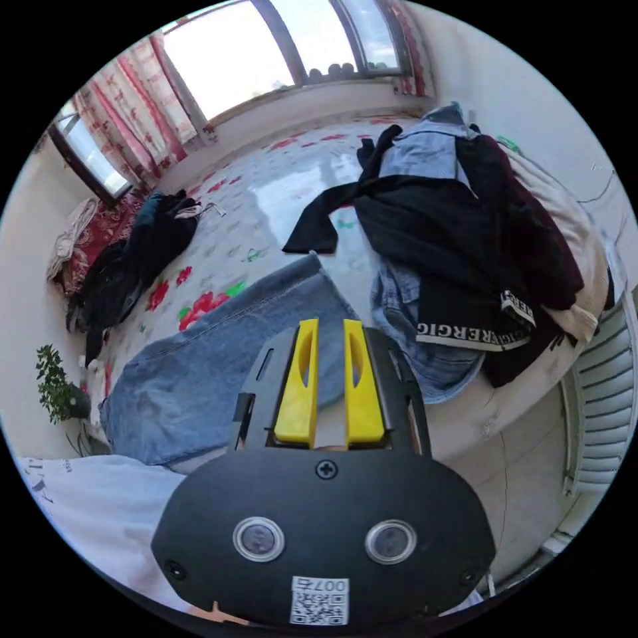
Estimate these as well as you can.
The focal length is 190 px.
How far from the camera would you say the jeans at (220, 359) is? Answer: 399mm.
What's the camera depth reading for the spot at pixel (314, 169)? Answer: 684mm.
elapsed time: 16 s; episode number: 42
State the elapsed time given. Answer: The elapsed time is 16 s.
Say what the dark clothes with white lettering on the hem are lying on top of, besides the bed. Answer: They are lying on top of some blue denim clothing.
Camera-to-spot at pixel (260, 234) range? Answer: 552mm.
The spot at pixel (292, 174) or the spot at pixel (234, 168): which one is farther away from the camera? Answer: The spot at pixel (234, 168).
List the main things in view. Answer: gripper, clothes, denim, bed, windows, curtains, plant, radiator
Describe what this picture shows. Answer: A fisheye view from behind a black gripper with yellow fingers shows piles of clothes and denim spread on a floral-patterned bed beside bright windows.
